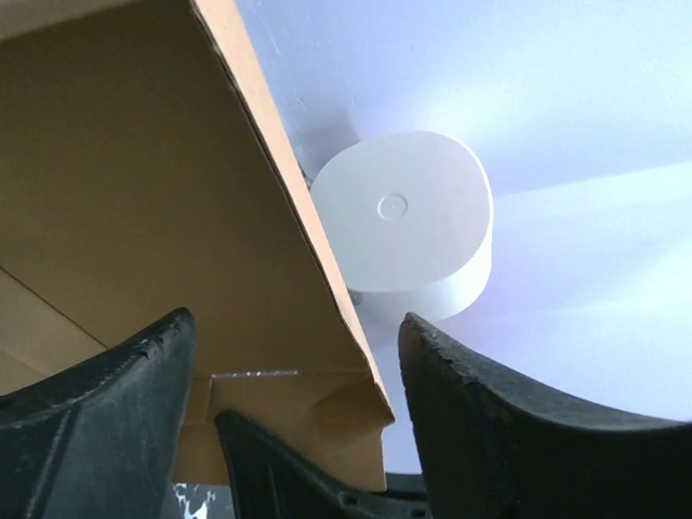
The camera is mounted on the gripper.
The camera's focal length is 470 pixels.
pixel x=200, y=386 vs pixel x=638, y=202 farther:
Pixel x=638, y=202
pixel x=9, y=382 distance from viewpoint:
17.1 cm
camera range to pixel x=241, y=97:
10.0 cm
